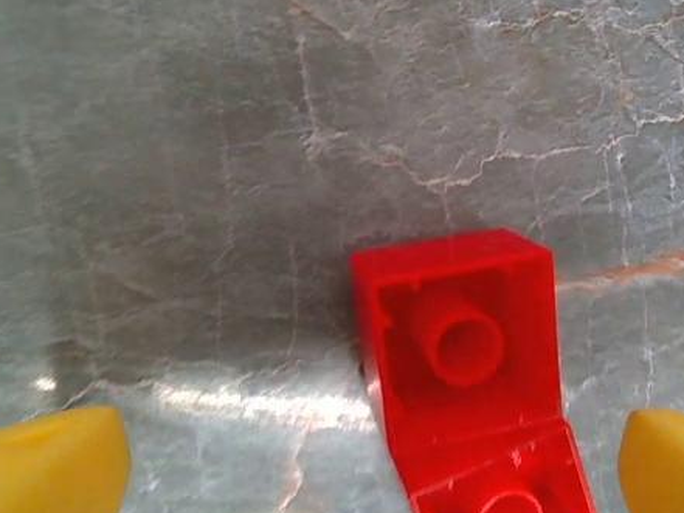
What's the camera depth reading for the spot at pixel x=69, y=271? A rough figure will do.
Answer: 11 centimetres.
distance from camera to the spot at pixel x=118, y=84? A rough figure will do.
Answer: 11 centimetres.
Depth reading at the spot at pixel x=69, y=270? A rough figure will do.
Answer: 11 centimetres.
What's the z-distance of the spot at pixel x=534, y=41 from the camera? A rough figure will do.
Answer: 12 centimetres.
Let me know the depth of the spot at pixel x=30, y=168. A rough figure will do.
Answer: 11 centimetres.
